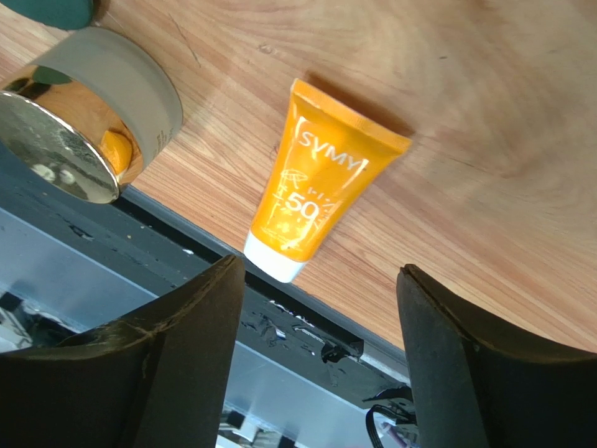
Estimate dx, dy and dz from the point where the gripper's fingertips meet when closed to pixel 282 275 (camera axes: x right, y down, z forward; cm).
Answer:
(-1.6, 1.1, 7.1)

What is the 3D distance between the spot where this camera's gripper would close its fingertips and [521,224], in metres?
0.082

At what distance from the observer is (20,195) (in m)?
0.330

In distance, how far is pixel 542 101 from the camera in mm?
114

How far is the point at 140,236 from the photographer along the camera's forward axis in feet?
0.994

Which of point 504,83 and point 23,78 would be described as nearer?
point 504,83

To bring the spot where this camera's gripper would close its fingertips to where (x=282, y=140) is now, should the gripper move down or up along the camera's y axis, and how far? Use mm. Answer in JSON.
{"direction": "up", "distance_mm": 49}

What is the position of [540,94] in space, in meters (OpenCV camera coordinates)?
(0.071, -0.038, 0.113)

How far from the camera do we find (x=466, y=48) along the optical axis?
0.112 meters

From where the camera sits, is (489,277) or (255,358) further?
(255,358)

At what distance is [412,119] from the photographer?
0.136 metres

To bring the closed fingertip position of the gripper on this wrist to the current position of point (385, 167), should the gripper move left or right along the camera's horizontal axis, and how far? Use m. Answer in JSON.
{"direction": "right", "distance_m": 0.025}

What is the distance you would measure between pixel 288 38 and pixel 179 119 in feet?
0.234

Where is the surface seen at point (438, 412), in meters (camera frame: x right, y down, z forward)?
(0.033, 0.044, 0.091)

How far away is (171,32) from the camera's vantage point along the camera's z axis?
5.92 inches

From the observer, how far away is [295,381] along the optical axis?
0.427 meters

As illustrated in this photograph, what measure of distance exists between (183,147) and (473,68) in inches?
5.46

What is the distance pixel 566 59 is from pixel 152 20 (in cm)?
13.7

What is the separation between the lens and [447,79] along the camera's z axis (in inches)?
4.75

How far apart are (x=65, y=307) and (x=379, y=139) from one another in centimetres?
60.1

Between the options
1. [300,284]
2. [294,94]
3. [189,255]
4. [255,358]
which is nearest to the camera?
[294,94]

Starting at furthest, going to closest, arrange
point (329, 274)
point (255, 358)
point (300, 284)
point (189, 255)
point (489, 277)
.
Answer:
1. point (255, 358)
2. point (189, 255)
3. point (300, 284)
4. point (329, 274)
5. point (489, 277)

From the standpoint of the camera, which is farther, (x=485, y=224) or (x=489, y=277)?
(x=489, y=277)

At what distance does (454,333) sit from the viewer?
0.264 feet

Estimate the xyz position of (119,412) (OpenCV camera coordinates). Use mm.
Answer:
(-27, 29, 62)

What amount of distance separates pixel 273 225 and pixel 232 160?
3.8 cm

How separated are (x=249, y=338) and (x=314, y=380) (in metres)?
0.081
